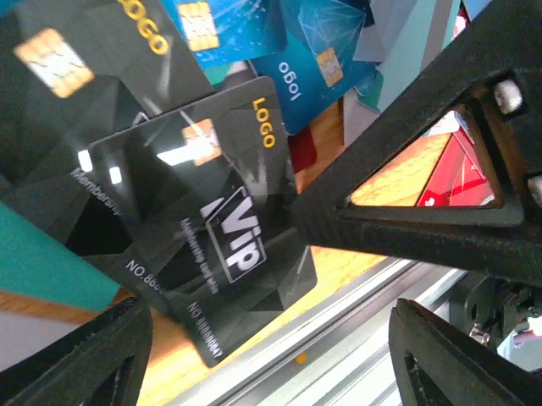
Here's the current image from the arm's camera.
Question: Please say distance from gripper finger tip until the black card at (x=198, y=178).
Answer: 1.8 in

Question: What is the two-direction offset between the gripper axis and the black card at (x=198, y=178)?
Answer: 0.8 in left; 1.5 in up

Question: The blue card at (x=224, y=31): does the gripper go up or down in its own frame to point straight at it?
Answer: up

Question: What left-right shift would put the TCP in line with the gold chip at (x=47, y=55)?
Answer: 1.8 in left

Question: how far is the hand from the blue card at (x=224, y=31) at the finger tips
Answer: 3.2 in

